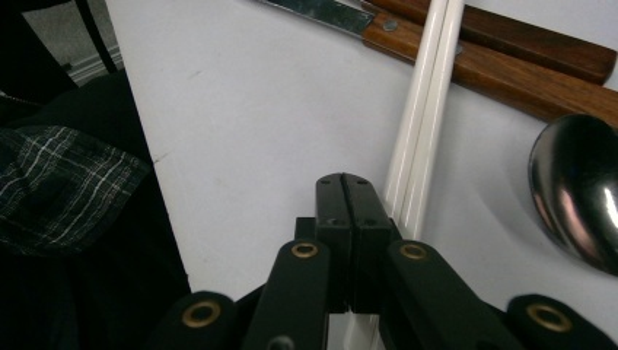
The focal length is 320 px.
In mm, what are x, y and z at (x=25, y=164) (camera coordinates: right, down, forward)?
(-174, -7, 194)

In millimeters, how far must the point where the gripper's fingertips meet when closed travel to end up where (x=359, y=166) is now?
15

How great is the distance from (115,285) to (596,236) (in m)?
0.23

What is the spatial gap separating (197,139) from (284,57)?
0.175 feet

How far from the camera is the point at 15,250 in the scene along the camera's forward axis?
0.571 ft

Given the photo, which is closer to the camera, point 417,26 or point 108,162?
point 417,26

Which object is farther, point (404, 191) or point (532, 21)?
point (532, 21)

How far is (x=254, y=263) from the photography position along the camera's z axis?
0.11 meters

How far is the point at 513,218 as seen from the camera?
0.10m

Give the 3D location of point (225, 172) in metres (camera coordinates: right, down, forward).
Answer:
(-0.033, -0.001, 0.125)

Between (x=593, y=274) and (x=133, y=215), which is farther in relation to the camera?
(x=133, y=215)

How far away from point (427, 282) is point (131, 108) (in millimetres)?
242

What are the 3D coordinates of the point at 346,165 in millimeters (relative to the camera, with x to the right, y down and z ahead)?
(14, -4, 119)

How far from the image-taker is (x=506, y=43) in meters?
0.12

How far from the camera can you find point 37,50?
12.52 inches

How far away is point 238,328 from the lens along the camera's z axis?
0.176 feet

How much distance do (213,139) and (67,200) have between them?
0.435 ft

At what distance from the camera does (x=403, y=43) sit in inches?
4.89

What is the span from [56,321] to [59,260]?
35 millimetres

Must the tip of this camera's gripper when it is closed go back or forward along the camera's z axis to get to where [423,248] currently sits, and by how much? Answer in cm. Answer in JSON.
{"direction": "back", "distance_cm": 4.4}

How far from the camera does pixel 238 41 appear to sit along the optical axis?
0.15 meters

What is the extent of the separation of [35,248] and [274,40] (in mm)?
180

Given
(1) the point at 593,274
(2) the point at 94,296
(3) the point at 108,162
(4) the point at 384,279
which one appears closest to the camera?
(4) the point at 384,279

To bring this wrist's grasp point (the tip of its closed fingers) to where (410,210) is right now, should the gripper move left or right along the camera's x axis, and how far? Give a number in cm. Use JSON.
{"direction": "right", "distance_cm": 2.4}

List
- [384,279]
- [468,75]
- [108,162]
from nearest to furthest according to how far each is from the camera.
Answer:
[384,279]
[468,75]
[108,162]

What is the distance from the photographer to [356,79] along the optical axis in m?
0.13

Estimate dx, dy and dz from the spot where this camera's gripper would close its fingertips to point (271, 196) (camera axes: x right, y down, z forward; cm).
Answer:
(-2.3, 0.1, 0.6)
